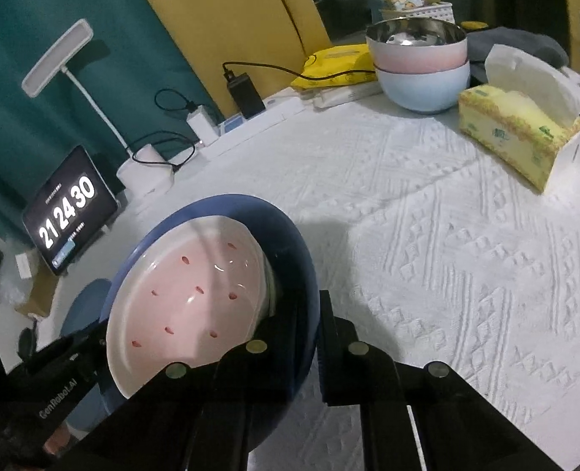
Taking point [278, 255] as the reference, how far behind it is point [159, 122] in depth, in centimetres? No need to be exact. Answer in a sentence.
The gap is 28 cm.
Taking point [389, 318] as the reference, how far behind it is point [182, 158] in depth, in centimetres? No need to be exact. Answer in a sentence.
The gap is 29 cm.
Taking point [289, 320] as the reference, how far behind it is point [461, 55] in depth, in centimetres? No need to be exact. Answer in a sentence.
The gap is 7 cm.
